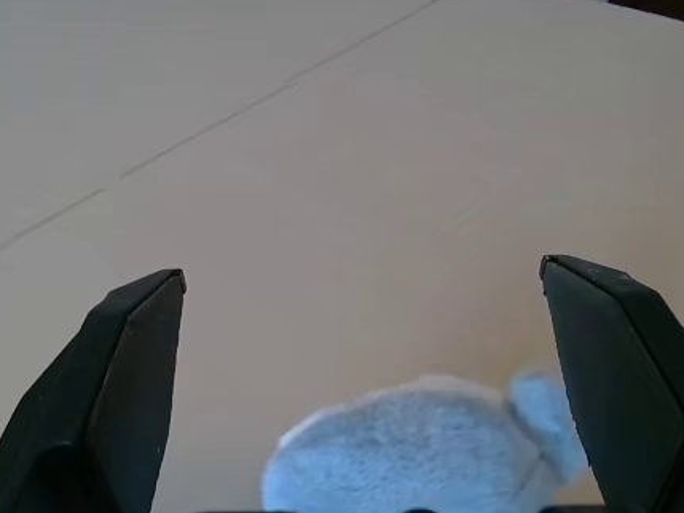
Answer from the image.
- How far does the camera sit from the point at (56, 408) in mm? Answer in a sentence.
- From the lens, the point at (56, 408) is about 79 mm away.
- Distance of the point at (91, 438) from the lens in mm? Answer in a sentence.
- The distance between the lens and the point at (91, 438) is 77 mm.
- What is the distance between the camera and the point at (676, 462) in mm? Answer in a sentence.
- The point at (676, 462) is at a depth of 77 mm.
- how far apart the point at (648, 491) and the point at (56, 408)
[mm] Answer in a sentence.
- Between the point at (648, 491) and the point at (56, 408), the distance is 78 mm.
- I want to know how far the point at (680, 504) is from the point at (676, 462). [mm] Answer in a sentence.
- The 3D distance between the point at (680, 504) and the point at (676, 462) comes to 7 mm.
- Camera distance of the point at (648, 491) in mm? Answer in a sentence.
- From where the picture was taken, the point at (648, 491) is about 83 mm away.
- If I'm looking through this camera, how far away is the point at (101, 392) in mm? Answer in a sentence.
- The point at (101, 392) has a depth from the camera of 82 mm.
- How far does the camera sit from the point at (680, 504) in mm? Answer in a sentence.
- The point at (680, 504) has a depth from the camera of 80 mm.
